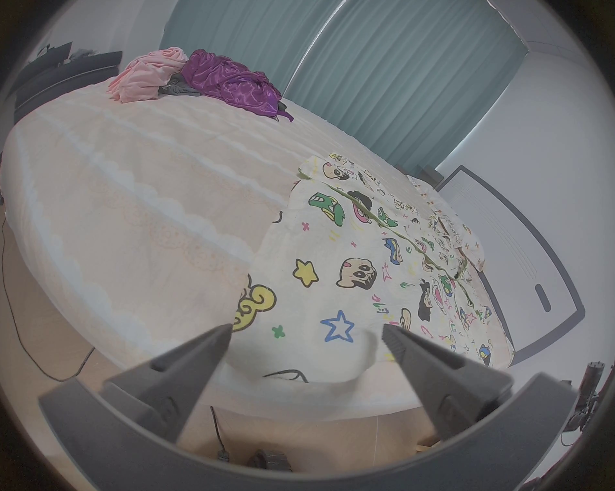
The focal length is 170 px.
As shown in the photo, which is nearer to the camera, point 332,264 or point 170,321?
point 170,321

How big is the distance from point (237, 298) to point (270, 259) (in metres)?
0.036

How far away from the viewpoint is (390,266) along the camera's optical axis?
0.582 ft

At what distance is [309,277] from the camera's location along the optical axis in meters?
0.124

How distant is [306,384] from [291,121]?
0.620 m

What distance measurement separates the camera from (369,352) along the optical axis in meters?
0.110

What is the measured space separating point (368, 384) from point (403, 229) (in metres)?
0.258

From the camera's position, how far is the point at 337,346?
0.103 metres

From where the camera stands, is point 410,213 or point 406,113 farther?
point 406,113

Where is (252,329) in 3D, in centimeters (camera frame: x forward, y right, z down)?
(8.6, -3.1, 4.8)

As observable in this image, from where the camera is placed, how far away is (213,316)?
0.080m

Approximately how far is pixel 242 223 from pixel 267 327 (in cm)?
7.8

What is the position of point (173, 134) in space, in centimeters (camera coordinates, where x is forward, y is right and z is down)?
(15.2, -17.0, -14.2)

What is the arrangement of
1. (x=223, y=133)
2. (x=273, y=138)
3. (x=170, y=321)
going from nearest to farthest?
(x=170, y=321)
(x=223, y=133)
(x=273, y=138)

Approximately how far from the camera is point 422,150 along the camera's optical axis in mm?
1363

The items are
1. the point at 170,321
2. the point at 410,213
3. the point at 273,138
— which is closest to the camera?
the point at 170,321

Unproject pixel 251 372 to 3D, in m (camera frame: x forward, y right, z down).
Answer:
(0.076, -0.030, 0.069)

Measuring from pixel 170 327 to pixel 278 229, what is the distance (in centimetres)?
10.2

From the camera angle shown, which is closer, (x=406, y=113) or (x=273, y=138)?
(x=273, y=138)

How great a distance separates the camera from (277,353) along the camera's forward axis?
0.280 feet

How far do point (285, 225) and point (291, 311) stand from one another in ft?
0.235

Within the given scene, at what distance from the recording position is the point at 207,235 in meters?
0.104

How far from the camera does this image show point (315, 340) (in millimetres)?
99
